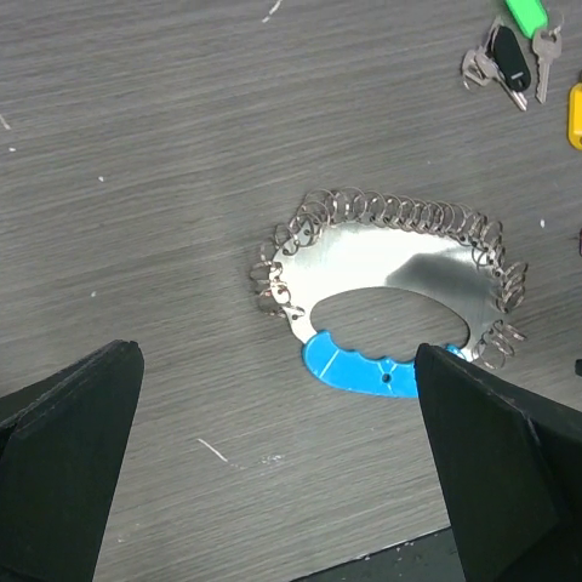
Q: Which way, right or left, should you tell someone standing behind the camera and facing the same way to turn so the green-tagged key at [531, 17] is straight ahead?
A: Right
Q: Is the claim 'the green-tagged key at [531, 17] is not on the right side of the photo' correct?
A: No
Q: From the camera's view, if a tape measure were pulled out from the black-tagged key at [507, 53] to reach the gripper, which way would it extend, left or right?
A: Left
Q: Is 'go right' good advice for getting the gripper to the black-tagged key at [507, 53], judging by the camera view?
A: Yes
